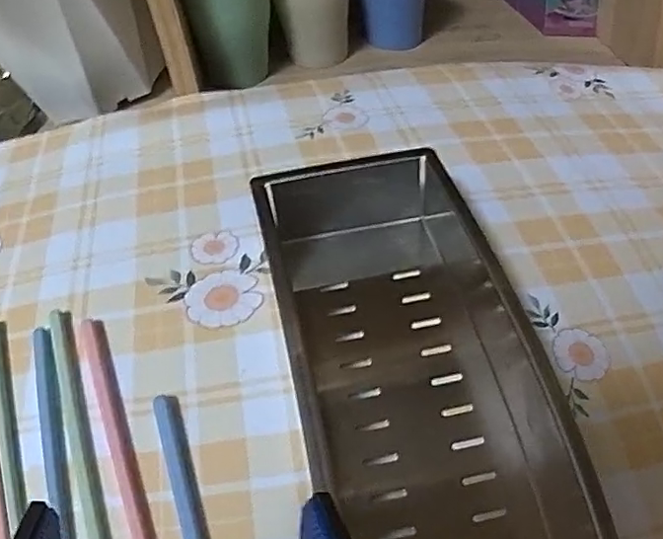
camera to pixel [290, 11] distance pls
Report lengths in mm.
479

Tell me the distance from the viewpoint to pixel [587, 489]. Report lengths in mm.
183

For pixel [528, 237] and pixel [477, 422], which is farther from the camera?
pixel [528, 237]

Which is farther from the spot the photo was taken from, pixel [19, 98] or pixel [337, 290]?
pixel [19, 98]

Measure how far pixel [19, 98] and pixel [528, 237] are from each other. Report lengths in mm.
495

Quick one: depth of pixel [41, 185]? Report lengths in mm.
388

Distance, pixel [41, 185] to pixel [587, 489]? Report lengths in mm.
375

